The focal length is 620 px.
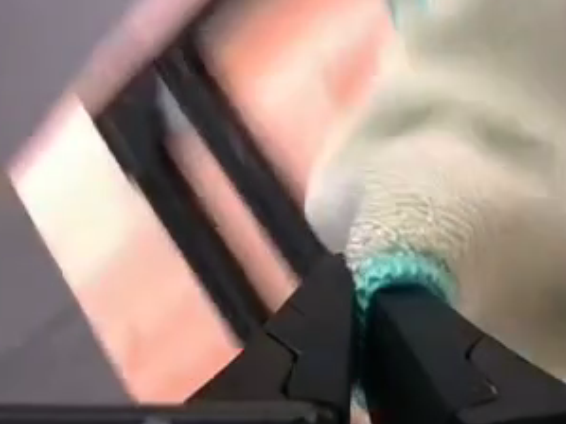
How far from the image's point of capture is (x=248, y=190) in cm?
34.7

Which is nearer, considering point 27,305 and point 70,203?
point 70,203

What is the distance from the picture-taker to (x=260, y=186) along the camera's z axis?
344mm

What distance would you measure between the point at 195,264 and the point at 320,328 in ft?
1.027

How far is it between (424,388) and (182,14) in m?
0.326

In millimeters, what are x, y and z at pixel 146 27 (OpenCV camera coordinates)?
(-82, -112, 369)

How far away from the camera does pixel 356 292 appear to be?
8.9 centimetres

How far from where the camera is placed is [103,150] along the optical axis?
41.1cm

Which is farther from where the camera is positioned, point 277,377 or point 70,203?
point 70,203

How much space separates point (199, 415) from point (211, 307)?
1.167ft

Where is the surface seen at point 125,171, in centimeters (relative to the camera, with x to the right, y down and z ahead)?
(-10.1, -2.7, 40.1)

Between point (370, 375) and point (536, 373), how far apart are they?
3.1 centimetres

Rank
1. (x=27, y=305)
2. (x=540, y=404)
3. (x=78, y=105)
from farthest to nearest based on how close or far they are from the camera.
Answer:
(x=27, y=305), (x=78, y=105), (x=540, y=404)

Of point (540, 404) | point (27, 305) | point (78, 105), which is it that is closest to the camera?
point (540, 404)

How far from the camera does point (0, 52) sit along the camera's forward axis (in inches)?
68.72

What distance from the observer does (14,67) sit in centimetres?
172.4

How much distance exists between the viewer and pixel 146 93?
37.9 cm

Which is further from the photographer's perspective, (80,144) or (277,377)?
(80,144)

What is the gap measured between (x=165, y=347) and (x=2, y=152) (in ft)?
5.164

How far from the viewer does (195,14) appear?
1.150 feet

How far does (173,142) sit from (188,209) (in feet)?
0.136

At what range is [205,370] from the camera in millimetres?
397

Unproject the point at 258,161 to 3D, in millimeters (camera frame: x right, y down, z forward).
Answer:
(-14, -29, 347)
